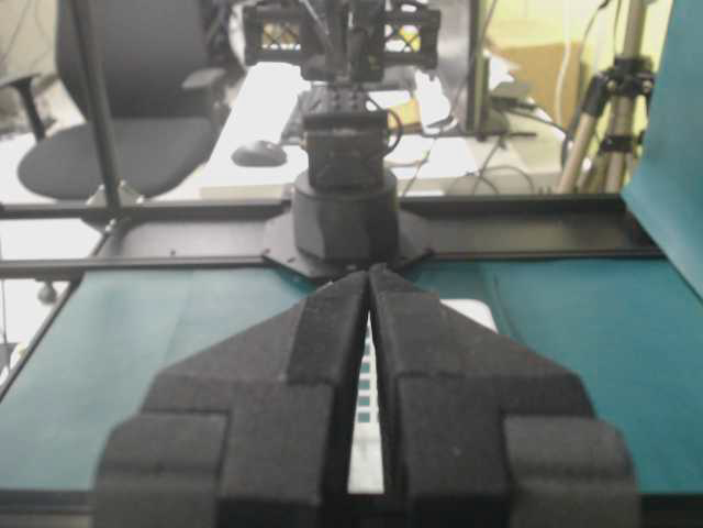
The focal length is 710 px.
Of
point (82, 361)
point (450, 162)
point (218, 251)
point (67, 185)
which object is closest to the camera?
point (82, 361)

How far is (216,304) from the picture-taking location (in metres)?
0.718

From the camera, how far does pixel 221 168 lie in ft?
4.056

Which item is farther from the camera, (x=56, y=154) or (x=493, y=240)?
(x=56, y=154)

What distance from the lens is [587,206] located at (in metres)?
0.925

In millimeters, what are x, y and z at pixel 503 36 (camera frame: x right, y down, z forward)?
(538, -815, 2451)

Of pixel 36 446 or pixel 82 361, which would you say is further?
pixel 82 361

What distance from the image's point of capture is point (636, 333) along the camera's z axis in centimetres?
68.1

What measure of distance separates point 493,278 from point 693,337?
20.2 centimetres

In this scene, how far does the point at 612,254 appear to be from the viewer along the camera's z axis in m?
0.816

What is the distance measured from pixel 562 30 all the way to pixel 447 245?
1.919 m

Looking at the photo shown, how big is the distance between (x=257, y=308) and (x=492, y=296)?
0.241m

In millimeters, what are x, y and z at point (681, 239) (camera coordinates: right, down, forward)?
(361, -38, 770)

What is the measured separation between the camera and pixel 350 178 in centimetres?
70.7

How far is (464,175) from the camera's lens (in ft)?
4.127

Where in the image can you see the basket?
(475, 314)

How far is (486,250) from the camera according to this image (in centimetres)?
82.9

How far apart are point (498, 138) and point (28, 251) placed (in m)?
0.930
